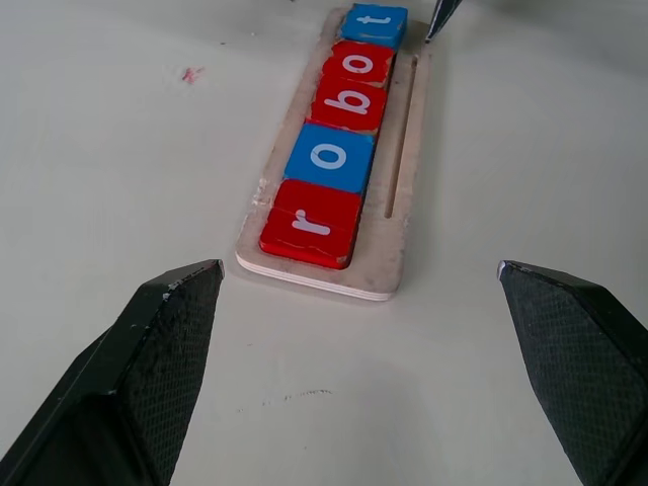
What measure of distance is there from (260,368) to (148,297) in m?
0.060

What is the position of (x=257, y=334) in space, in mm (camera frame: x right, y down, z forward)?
(-21, 29, 126)

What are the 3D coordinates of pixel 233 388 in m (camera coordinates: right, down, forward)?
(-0.027, 0.042, 0.117)

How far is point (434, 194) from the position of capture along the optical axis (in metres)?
0.160

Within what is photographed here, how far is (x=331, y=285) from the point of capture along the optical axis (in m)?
0.135

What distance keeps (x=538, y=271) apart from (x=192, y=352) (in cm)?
7.6

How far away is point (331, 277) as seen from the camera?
13.6cm

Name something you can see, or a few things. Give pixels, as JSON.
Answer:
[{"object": "table", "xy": [120, 153]}]

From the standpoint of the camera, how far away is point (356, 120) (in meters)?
0.166

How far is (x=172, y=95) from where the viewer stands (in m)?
0.174

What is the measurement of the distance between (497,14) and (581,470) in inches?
9.39

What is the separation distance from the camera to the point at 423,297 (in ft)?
0.454

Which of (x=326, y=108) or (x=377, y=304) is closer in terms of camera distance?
(x=377, y=304)

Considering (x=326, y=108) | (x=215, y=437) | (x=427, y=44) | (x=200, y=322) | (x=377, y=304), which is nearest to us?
(x=200, y=322)

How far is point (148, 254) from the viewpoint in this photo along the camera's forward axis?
13.6cm

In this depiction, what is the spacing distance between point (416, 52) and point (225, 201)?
128mm

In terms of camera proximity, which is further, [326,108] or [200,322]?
[326,108]

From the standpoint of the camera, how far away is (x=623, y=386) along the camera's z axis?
0.061 meters
